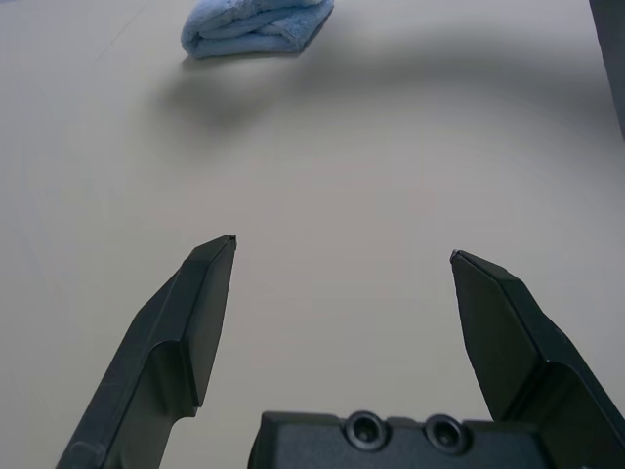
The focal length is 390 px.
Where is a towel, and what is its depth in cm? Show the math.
Location: (222, 26)
Edges: (183, 29), (316, 29)
Size in pixels = 316 - 183 = 133 px
Physical size ~ 13.5 cm
Depth = focal length * physical size / size in pixels = 390 * 13.5 / 133 = 39.6 cm
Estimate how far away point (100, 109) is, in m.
0.42
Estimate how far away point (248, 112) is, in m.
0.36
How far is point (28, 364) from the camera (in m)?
0.27
